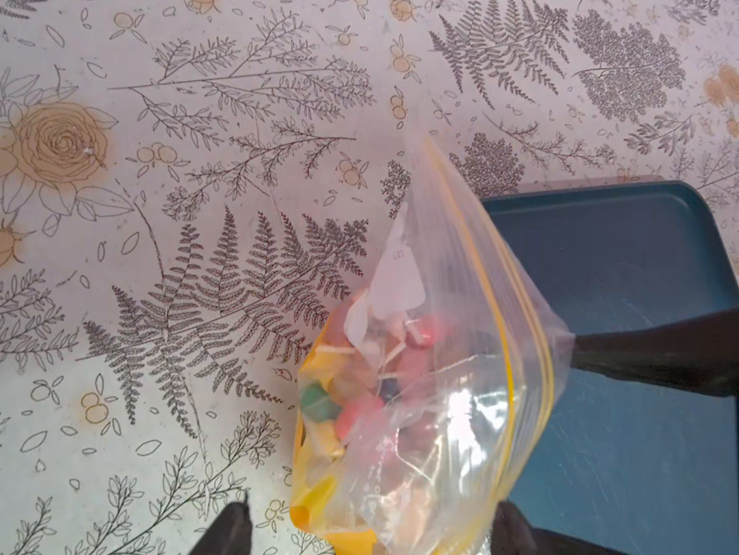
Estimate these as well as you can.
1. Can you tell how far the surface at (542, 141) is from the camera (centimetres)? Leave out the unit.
34.6
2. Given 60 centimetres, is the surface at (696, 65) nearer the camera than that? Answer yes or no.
yes
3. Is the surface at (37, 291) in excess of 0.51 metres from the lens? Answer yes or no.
no
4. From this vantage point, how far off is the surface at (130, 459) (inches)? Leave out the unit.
8.3
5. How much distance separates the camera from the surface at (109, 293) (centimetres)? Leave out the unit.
22.2
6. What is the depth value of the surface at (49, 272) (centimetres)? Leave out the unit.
21.5
